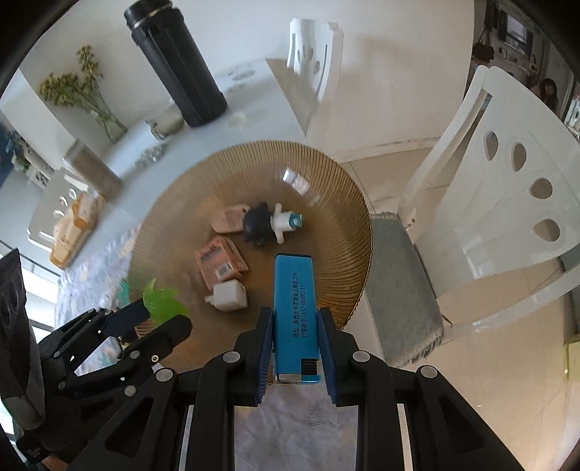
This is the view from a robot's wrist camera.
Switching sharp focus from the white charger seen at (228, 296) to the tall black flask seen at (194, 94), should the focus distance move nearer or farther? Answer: farther
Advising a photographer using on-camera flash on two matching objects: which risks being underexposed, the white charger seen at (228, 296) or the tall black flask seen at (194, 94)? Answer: the tall black flask
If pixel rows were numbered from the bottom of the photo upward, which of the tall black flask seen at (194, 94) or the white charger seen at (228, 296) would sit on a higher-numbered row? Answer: the tall black flask
